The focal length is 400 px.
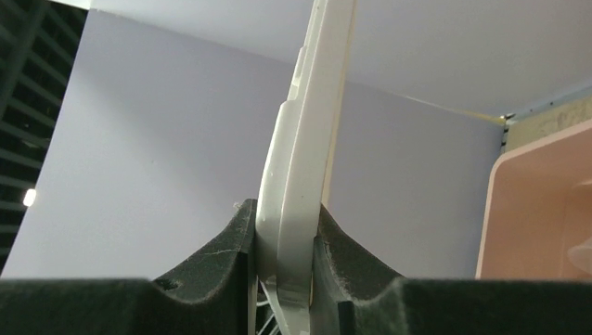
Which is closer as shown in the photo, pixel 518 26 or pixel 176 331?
pixel 176 331

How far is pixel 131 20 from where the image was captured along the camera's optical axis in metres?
0.864

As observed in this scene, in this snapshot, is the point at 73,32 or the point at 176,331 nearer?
the point at 176,331

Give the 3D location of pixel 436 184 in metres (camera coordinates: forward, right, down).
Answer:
(0.868, 0.300, 0.035)

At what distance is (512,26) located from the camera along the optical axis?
55.2 cm

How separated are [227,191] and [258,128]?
147mm

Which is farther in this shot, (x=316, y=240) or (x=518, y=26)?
(x=518, y=26)

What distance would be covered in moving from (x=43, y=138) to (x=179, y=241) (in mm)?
2628

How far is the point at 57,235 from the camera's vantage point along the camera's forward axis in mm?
793

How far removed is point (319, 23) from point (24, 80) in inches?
121.26

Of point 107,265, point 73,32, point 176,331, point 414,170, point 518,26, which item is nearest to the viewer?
point 176,331

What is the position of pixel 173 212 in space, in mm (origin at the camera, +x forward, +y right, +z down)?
(817, -251, 92)

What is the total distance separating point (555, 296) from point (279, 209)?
0.081m

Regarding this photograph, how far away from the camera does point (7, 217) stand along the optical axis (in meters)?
2.775

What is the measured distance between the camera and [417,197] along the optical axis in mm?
861

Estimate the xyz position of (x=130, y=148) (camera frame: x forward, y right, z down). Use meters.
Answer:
(0.827, -0.344, -0.039)

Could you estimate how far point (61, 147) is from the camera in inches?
32.13

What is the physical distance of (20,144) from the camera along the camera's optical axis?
2.748 metres

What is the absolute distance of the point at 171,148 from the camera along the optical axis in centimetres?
83.3

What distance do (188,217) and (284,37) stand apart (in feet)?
1.325

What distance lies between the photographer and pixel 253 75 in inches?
34.15

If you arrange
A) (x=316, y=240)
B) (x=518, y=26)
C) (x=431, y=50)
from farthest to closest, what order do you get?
1. (x=431, y=50)
2. (x=518, y=26)
3. (x=316, y=240)

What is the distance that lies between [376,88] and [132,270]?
63.5 centimetres
